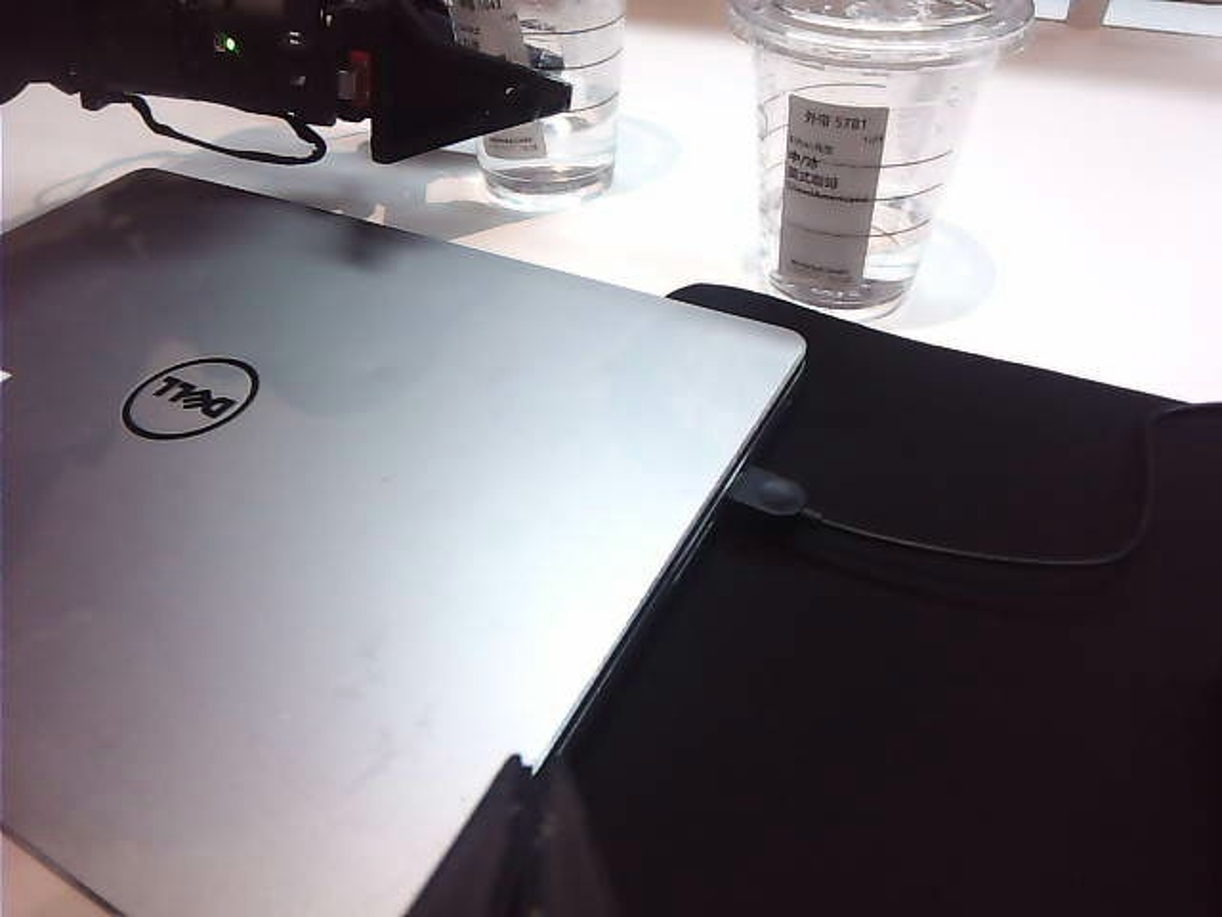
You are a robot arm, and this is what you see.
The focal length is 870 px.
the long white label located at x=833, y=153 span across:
3.0 centimetres
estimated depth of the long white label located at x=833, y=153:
28.2 centimetres
